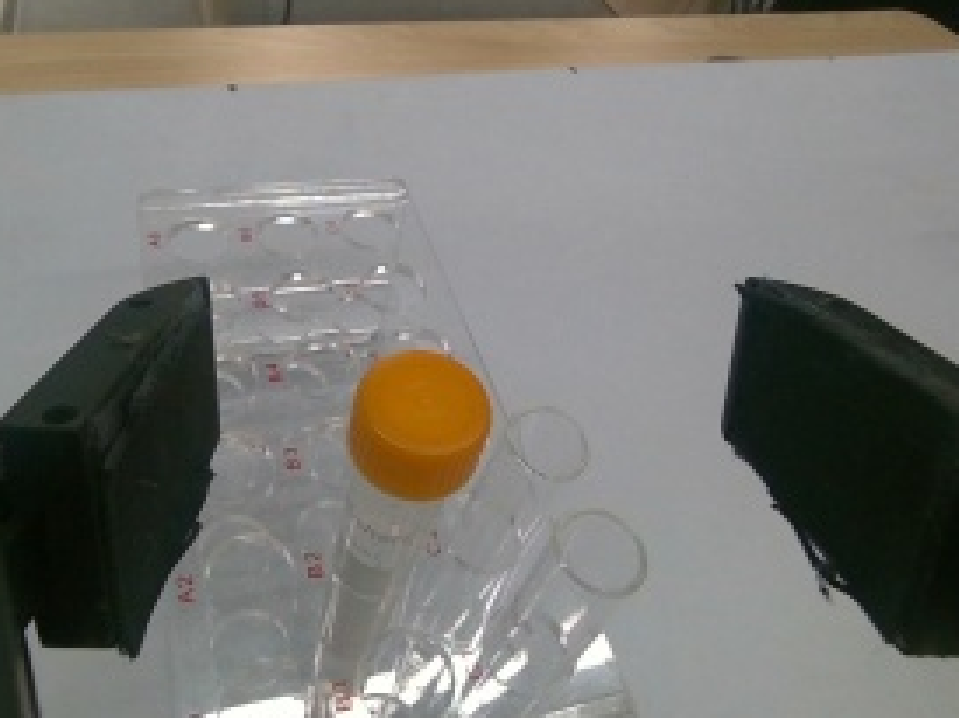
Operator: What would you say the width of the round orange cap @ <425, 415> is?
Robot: 0.8 in
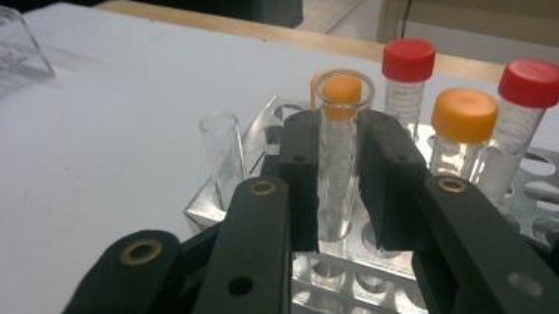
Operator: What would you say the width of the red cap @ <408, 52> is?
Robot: 0.8 in
